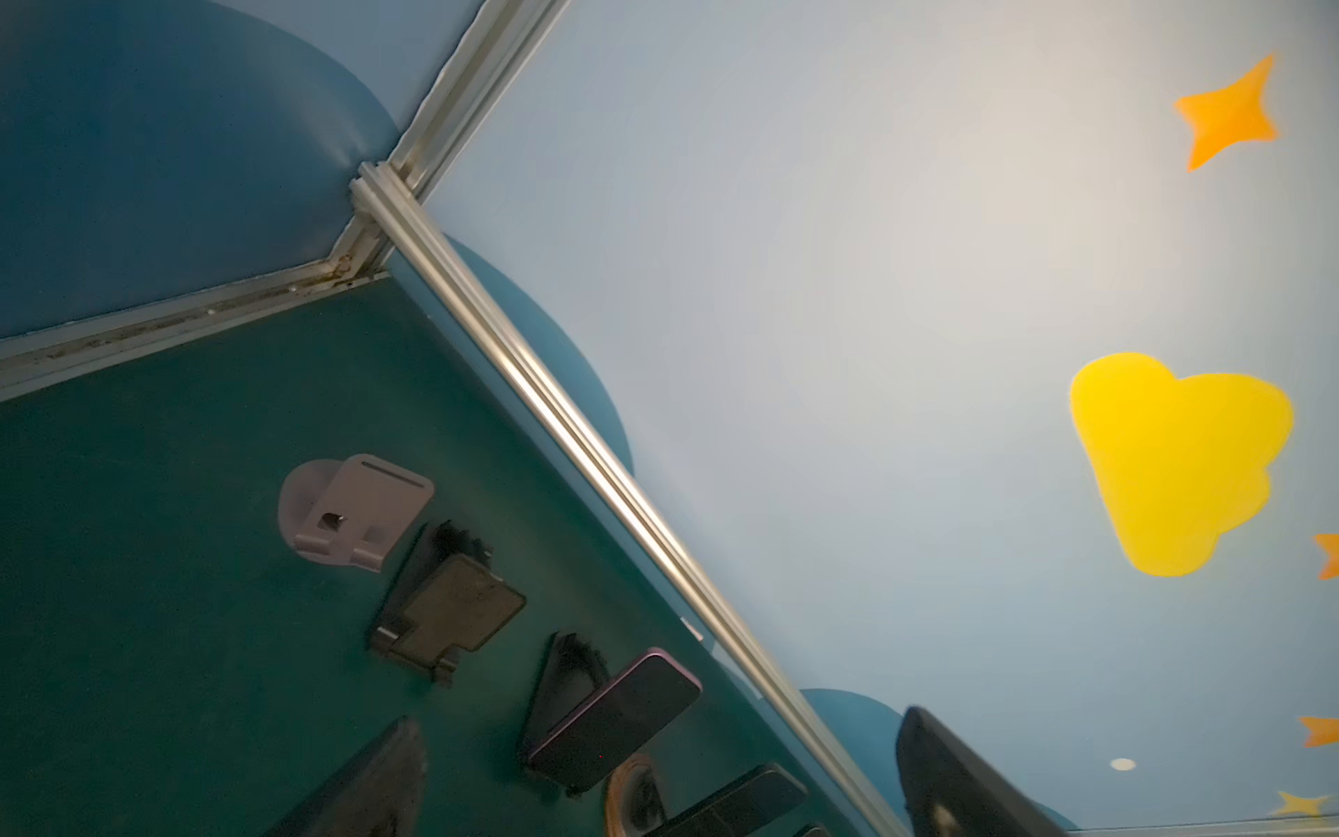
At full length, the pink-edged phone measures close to 14.5 centimeters.
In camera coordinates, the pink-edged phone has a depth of 38.0 centimeters.
